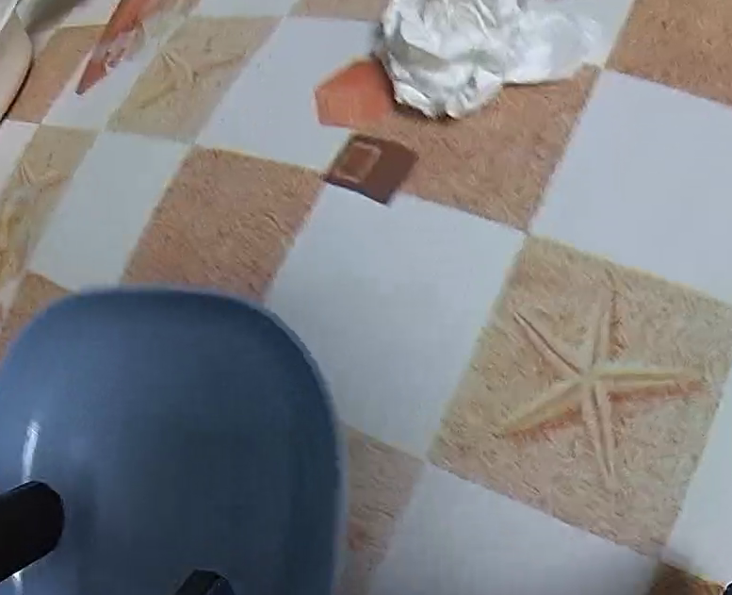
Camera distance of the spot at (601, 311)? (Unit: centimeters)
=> 13.5
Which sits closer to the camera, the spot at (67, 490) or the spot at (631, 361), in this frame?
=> spot at (631, 361)
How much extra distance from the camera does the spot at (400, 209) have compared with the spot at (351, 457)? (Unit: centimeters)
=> 2.2
